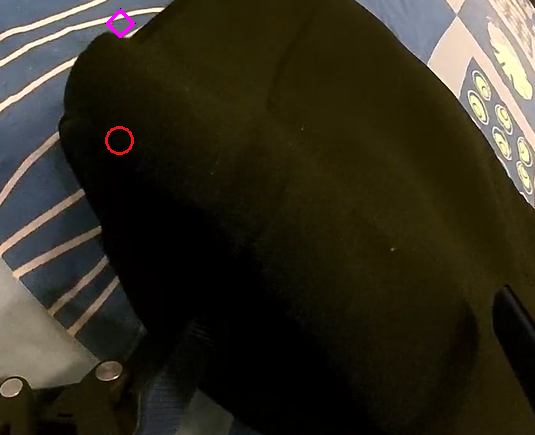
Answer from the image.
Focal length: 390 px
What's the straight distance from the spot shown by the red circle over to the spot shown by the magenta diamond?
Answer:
6.7 centimeters
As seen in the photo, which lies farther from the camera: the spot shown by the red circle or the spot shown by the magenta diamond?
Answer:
The spot shown by the magenta diamond
